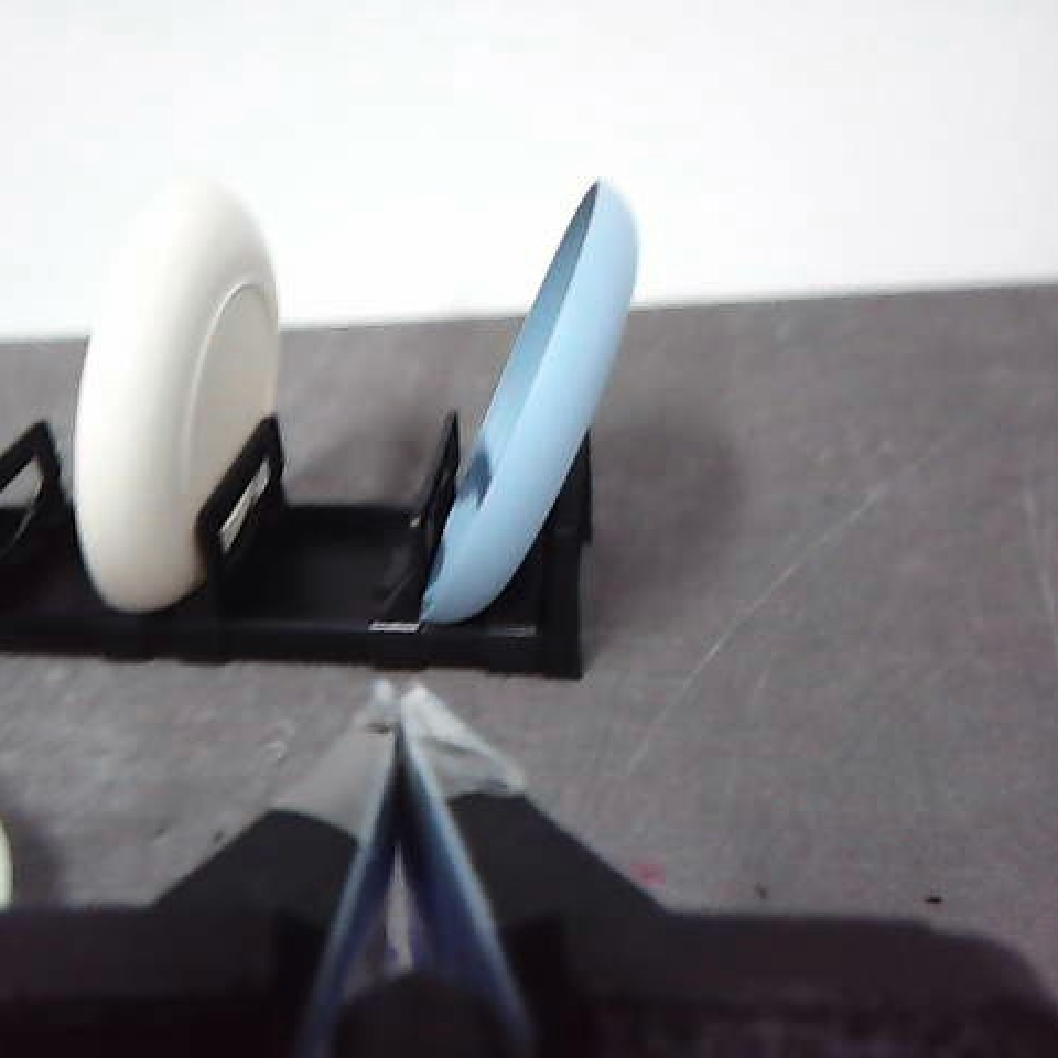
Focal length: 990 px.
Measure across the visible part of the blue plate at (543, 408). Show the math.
True size ≈ 18.0 cm
Edges: (457, 621), (624, 203)
Size in the image = sqrt((624 - 457)^2 + (621 - 203)^2) = 450 px
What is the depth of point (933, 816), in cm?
34.5
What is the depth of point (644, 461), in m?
0.576
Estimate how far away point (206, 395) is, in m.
0.434
